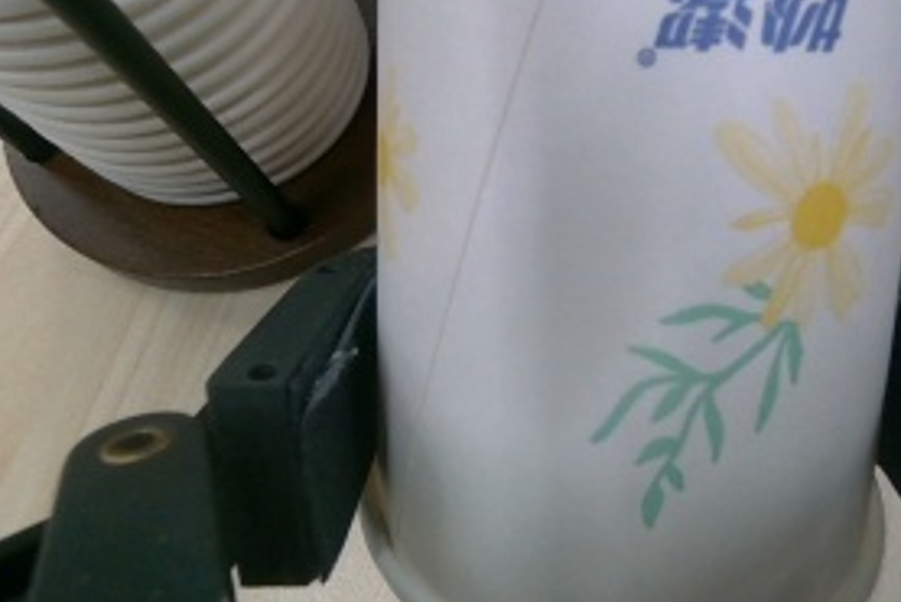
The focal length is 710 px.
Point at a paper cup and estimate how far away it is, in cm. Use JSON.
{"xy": [655, 14], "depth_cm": 4.7}
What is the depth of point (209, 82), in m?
0.125
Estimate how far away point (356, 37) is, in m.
0.164
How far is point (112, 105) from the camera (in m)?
0.121
